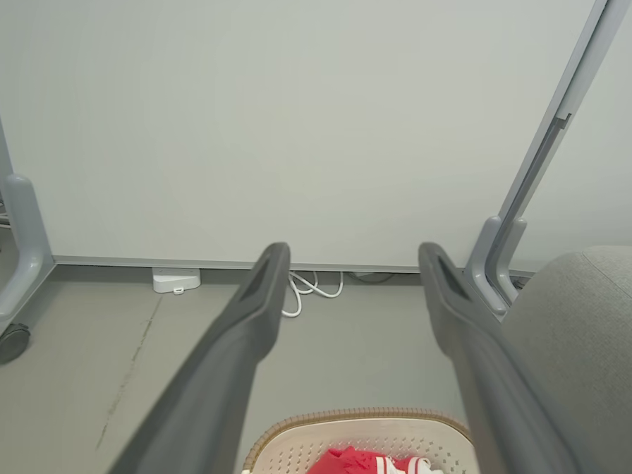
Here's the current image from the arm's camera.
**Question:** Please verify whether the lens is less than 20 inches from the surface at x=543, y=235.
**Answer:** No

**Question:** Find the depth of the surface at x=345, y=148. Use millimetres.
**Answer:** 658 millimetres from the camera.

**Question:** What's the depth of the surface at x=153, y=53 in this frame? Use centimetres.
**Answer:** Maybe 54.5 centimetres.

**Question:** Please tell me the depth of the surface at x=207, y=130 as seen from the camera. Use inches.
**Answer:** The depth is 24.3 inches.

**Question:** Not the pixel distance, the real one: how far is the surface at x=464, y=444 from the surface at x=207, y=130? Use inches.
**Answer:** Best guess: 24.3 inches.

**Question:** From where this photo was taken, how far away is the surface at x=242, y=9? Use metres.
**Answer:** Estimated at 0.520 metres.

